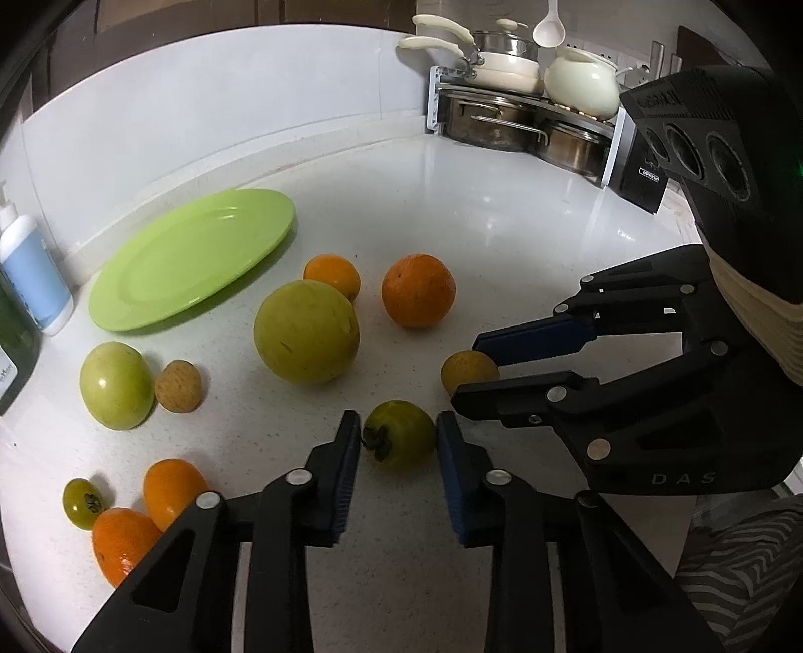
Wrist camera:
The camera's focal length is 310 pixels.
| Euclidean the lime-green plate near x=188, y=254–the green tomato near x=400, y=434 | 0.258 m. |
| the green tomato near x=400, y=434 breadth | 0.026 m. |
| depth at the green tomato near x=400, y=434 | 0.112 m. |
